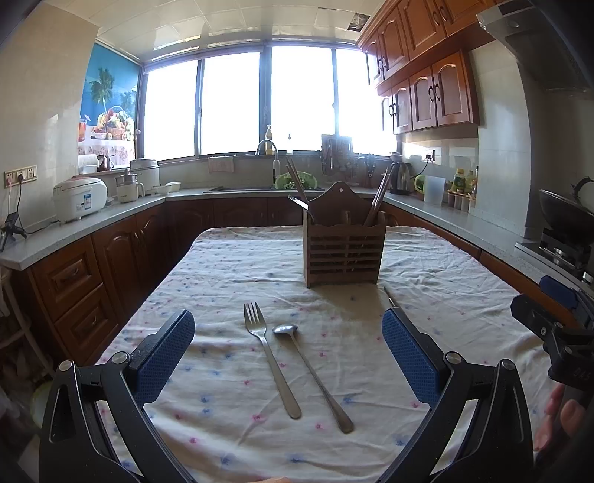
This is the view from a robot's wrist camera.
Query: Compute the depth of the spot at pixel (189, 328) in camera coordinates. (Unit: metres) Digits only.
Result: 0.098
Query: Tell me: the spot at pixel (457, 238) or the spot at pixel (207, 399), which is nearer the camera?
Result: spot at pixel (207, 399)
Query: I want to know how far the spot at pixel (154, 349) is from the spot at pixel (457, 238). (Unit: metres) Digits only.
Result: 0.868
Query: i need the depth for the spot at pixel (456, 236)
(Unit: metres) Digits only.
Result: 0.646
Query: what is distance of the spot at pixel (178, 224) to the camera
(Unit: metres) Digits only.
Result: 1.444
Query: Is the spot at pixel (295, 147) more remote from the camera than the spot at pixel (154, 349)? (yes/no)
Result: Yes.
